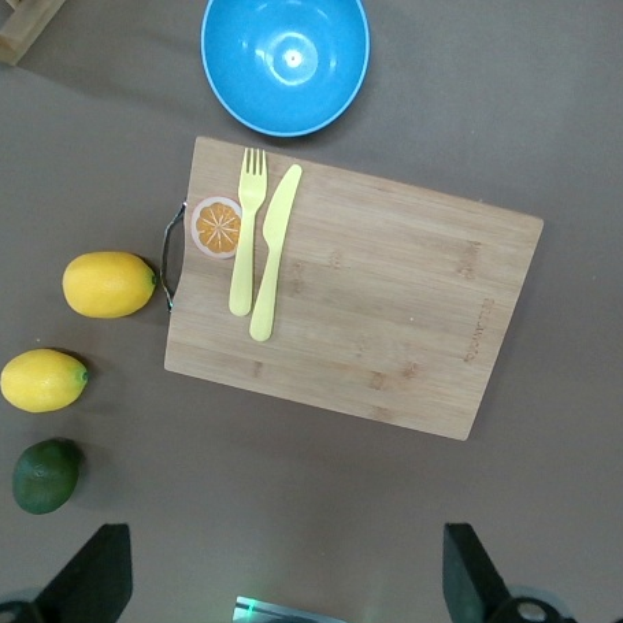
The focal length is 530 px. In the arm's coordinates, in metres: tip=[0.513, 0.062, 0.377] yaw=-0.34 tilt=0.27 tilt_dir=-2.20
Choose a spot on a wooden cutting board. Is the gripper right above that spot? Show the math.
Wooden cutting board: at (401, 281)
Going straight down, the gripper lands at: (340, 267)
Error right in the image ≈ 0.059 m
Error up in the image ≈ -0.013 m
Image right, in the arm's axes = (cos(yaw), sin(yaw)) = (cos(-0.34), sin(-0.34)) = (0.943, -0.333)
Image up, in the arm's axes = (-sin(yaw), cos(yaw)) = (0.333, 0.943)
Move = error right * image right + error up * image up = 0.059 * (0.943, -0.333) + (-0.013) * (0.333, 0.943) = (0.051, -0.032) m
New position = tip + move = (0.513, 0.062) + (0.051, -0.032) = (0.564, 0.030) m
Distance to move = sqrt(0.051^2 + (-0.032)^2) = 0.060 m
Lined up (within 0.02 m)? 0.060 >= 0.02, so no
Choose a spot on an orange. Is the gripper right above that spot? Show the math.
Orange: at (215, 219)
Going straight down, the gripper lands at: (340, 267)
Error right in the image ≈ -0.117 m
Error up in the image ≈ 0.047 m
Image right, in the arm's axes = (cos(yaw), sin(yaw)) = (cos(-0.34), sin(-0.34)) = (0.943, -0.333)
Image up, in the arm's axes = (-sin(yaw), cos(yaw)) = (0.333, 0.943)
Move = error right * image right + error up * image up = -0.117 * (0.943, -0.333) + 0.047 * (0.333, 0.943) = (-0.095, 0.083) m
New position = tip + move = (0.513, 0.062) + (-0.095, 0.083) = (0.418, 0.145) m
Distance to move = sqrt((-0.095)^2 + 0.083^2) = 0.126 m
Lined up (within 0.02 m)? 0.126 >= 0.02, so no
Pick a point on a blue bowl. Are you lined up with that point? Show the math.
Blue bowl: at (285, 62)
Going straight down, the gripper lands at: (340, 267)
Error right in the image ≈ -0.047 m
Error up in the image ≈ 0.181 m
Image right, in the arm's axes = (cos(yaw), sin(yaw)) = (cos(-0.34), sin(-0.34)) = (0.943, -0.333)
Image up, in the arm's axes = (-sin(yaw), cos(yaw)) = (0.333, 0.943)
Move = error right * image right + error up * image up = -0.047 * (0.943, -0.333) + 0.181 * (0.333, 0.943) = (0.016, 0.186) m
New position = tip + move = (0.513, 0.062) + (0.016, 0.186) = (0.529, 0.248) m
Distance to move = sqrt(0.016^2 + 0.186^2) = 0.187 m
Lined up (within 0.02 m)? 0.187 >= 0.02, so no
